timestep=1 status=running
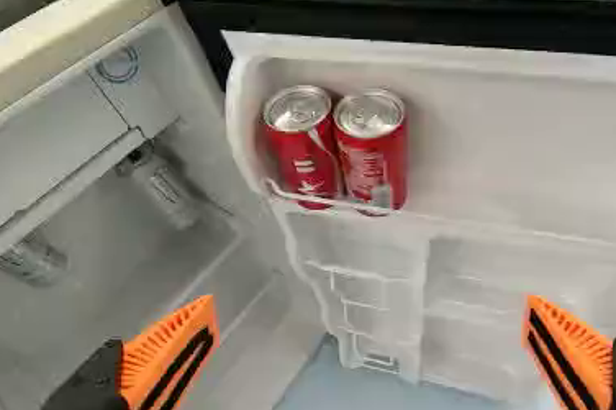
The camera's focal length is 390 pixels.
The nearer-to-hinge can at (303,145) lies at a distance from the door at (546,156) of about 7.6 inches.
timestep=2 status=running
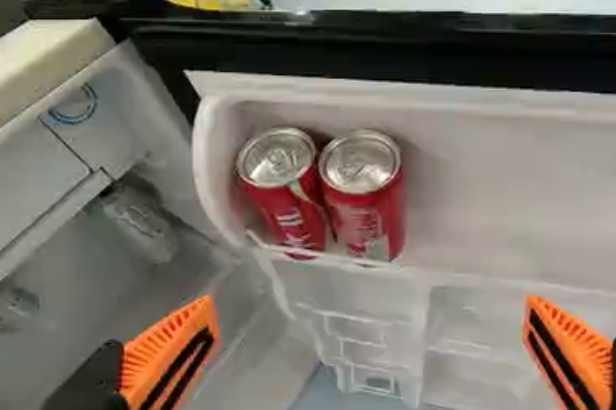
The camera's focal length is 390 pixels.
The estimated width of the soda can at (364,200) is 2.1 inches.
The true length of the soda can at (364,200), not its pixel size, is 3.7 inches.
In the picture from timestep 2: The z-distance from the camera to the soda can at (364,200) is 9.7 inches.
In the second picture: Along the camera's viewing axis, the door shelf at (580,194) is 10.7 inches out.
